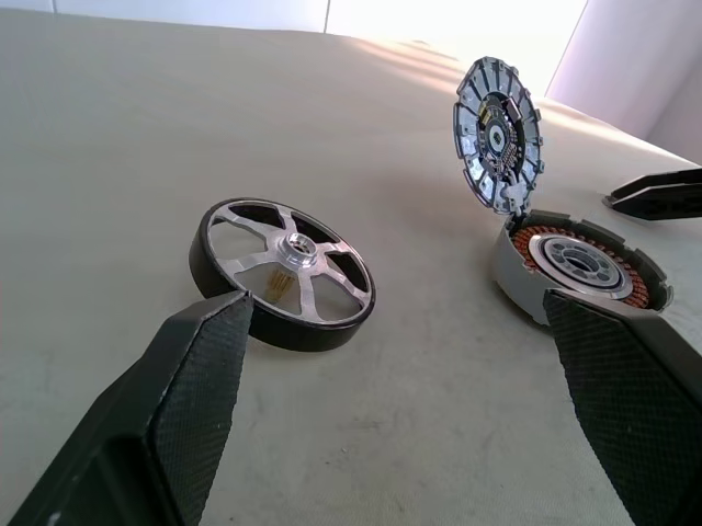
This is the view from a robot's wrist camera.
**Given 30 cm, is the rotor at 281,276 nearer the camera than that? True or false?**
true

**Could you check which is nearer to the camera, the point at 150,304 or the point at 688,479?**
The point at 688,479 is closer.

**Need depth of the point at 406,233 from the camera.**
It's 27.8 cm away.

